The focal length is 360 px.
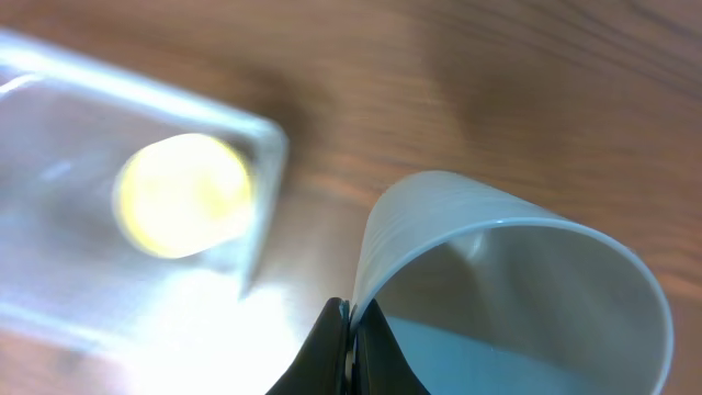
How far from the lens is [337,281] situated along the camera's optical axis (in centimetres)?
34.7

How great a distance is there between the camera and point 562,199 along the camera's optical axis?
34.6 cm

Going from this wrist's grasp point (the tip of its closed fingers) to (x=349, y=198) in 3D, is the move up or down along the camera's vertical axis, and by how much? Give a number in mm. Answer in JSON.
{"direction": "up", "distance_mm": 33}

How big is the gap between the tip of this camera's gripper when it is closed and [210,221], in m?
0.186

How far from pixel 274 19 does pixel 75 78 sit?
0.201 meters

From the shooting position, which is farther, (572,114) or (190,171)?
(572,114)

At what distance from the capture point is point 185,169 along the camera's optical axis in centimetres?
24.6

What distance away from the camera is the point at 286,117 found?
342 millimetres

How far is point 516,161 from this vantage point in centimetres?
34.5

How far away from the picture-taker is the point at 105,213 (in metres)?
0.343

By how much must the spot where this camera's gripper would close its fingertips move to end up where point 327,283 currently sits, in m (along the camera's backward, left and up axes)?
(-0.252, 0.020, -0.050)

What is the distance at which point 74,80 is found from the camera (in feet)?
1.113

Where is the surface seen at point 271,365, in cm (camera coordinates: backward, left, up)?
(-34.8, 7.5, -16.7)

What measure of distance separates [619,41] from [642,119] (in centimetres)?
7.9

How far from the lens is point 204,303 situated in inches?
13.62

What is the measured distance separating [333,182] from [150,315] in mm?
222

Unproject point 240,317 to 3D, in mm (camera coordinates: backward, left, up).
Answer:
(-347, 105, -119)

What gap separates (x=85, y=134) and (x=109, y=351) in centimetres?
21.4

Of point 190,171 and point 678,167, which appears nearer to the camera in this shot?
point 190,171

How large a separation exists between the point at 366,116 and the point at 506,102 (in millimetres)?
136

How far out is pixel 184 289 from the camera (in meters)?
0.346

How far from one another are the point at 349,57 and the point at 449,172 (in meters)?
0.146

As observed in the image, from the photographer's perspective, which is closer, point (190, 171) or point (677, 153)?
point (190, 171)

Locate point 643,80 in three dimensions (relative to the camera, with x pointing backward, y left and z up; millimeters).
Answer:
(-343, -288, 112)

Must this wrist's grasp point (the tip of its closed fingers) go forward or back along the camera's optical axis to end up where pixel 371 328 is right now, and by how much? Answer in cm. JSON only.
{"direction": "back", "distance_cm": 1.7}
